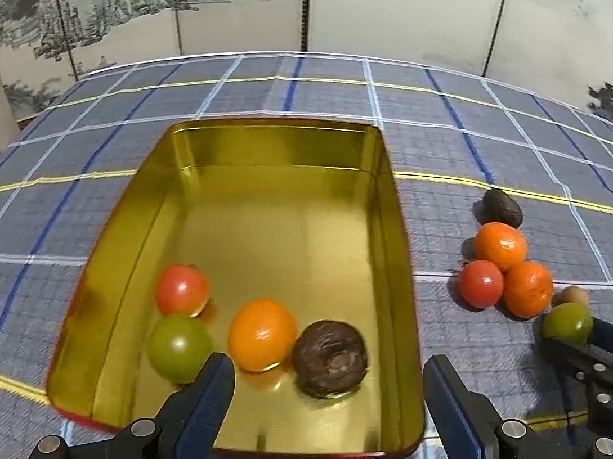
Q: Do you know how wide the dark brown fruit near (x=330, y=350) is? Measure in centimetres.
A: Around 3.7 cm
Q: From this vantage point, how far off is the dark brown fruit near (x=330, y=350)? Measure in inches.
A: Around 6.4 in
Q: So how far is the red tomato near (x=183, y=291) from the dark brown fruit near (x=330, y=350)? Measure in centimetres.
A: Around 8.7 cm
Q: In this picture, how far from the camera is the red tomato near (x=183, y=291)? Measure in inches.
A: Around 7.1 in
